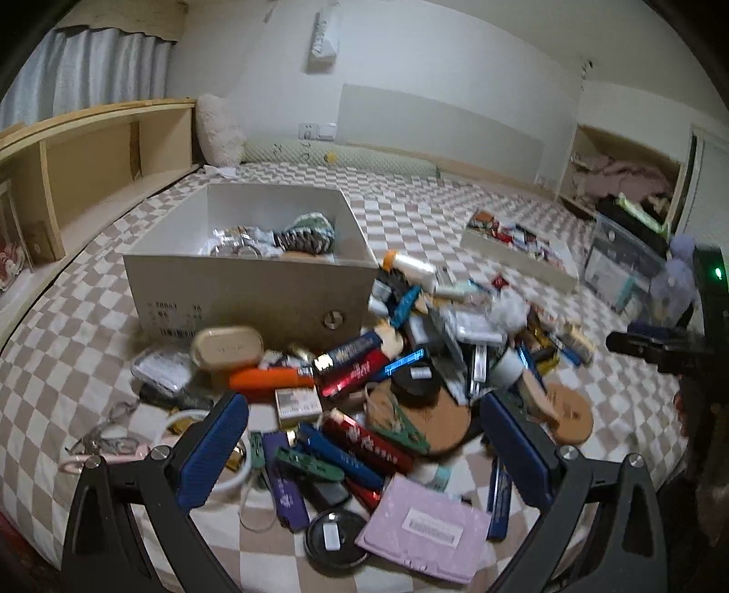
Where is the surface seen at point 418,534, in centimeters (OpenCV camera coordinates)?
(4.1, 16.0, 15.1)

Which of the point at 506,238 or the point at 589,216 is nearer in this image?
the point at 506,238

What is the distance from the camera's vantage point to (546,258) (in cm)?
59.9

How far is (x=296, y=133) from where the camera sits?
3.607 ft

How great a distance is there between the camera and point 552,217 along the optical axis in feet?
3.524

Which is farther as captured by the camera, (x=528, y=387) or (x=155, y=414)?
(x=528, y=387)

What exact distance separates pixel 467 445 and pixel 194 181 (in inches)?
40.44

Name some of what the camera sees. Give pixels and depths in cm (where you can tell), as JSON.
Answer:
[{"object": "checked bed cover", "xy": [78, 365]}, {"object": "orange tube", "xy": [269, 379], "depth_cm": 24.6}, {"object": "white box", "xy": [248, 292], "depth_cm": 25.1}, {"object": "pink packet", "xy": [424, 525], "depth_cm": 15.8}, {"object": "red pack", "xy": [367, 445], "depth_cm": 20.1}, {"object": "tan oval case", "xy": [228, 349], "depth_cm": 23.6}]

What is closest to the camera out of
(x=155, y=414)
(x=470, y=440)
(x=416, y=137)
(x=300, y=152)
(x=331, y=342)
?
(x=155, y=414)

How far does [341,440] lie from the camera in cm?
20.5

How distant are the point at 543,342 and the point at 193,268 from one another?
1.558 ft

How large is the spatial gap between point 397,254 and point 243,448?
37.4 cm

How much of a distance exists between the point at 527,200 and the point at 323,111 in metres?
1.122

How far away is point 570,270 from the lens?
585 millimetres

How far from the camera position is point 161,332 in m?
0.258

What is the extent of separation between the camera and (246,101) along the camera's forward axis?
947mm

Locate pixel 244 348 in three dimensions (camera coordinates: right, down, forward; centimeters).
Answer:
(-11.1, 3.4, 24.6)

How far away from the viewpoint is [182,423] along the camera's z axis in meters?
0.193
